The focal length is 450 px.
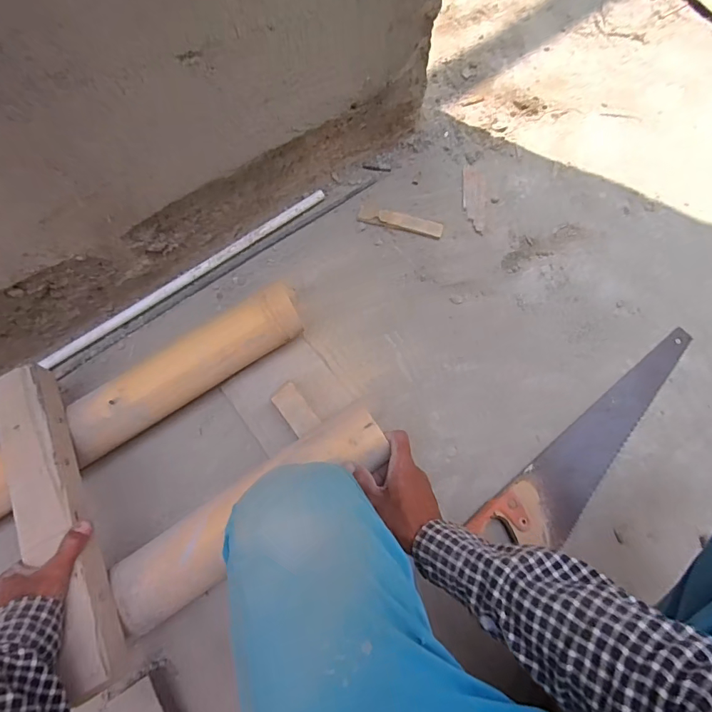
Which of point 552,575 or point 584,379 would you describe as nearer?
point 552,575

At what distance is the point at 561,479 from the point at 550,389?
130mm

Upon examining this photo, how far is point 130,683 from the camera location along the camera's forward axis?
58.4cm

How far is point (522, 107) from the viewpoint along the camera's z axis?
32.37 inches

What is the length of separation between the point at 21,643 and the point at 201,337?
36.4 cm

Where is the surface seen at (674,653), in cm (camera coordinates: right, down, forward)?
(21.1, 19.7, 29.9)

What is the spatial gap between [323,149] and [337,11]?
0.219 metres

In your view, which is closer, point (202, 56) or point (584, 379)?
point (202, 56)

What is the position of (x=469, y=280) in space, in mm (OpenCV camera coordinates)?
(184, -123, 734)

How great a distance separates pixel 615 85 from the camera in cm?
82.4

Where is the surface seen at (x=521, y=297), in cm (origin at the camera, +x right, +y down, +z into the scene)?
(26.4, -9.3, 71.9)

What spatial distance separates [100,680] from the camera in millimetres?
426

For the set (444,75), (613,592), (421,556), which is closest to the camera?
(613,592)

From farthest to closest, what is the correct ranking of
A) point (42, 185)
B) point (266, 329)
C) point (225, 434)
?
point (225, 434) > point (266, 329) > point (42, 185)

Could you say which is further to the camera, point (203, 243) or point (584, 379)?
point (203, 243)

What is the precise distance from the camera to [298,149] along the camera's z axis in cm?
68.6

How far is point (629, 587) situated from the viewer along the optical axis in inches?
23.39

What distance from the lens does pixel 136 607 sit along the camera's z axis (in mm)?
493

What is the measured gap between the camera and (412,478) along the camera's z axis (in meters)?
0.494

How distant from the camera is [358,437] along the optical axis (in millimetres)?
526

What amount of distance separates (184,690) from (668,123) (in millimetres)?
1167

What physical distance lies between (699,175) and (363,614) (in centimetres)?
88.1

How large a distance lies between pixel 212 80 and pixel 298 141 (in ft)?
0.617
